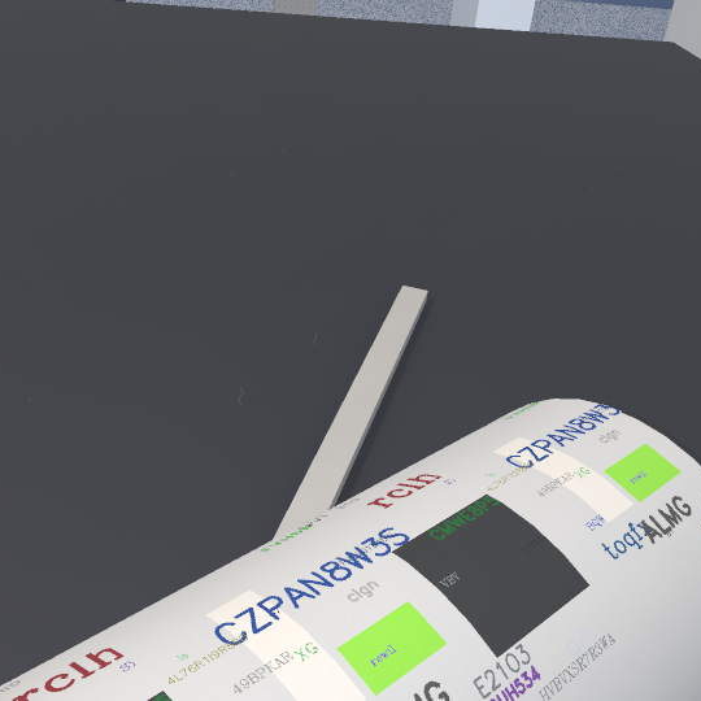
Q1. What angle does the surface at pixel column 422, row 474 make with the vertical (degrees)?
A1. 56

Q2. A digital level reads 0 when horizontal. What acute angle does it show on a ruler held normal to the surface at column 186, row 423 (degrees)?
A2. 90

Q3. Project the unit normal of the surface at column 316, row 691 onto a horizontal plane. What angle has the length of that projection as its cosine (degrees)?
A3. 79

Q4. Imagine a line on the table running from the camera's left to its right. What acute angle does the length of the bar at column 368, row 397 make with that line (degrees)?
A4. 74

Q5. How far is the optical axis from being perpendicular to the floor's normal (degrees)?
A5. 32

